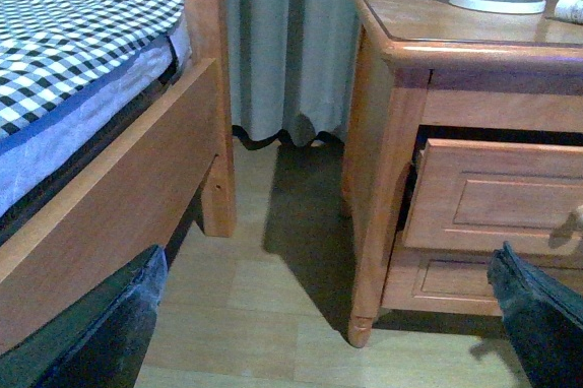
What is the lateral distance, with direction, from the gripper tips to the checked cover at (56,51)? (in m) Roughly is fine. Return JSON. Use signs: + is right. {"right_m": -0.20}
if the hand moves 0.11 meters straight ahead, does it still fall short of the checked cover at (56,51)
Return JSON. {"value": true}
